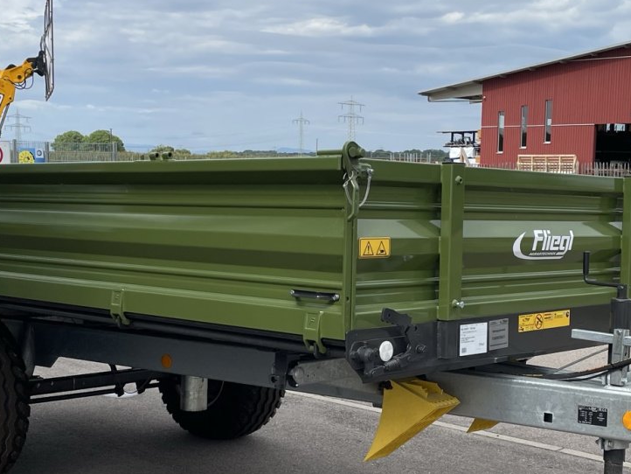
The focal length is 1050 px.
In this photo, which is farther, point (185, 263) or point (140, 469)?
point (140, 469)

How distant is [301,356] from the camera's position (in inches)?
165

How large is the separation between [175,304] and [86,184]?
2.68 ft

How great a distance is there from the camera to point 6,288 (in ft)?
17.1

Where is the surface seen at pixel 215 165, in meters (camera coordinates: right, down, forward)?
(-0.39, -0.27, 4.10)

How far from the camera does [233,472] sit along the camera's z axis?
20.4 ft

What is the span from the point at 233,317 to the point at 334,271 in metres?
0.57

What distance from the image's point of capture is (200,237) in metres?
4.28

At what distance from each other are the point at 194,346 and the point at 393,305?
1.17 metres

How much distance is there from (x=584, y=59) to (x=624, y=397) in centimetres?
3771

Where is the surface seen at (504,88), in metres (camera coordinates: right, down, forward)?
(7.82, -6.10, 43.28)

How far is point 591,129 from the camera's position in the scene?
39557mm

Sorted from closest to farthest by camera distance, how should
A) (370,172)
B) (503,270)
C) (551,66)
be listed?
(370,172)
(503,270)
(551,66)

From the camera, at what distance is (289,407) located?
8012 millimetres

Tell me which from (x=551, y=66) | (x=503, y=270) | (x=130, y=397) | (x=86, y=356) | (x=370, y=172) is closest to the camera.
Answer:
(x=370, y=172)

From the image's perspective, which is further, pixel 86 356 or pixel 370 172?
pixel 86 356

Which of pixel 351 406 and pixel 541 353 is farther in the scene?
pixel 351 406

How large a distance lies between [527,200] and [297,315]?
4.01 feet

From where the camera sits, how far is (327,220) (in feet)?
12.3

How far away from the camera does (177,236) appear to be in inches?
173

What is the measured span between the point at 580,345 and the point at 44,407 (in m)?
4.74

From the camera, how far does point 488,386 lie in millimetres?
4134

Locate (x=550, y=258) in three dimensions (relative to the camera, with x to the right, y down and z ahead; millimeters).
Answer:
(1035, 95, 4576)
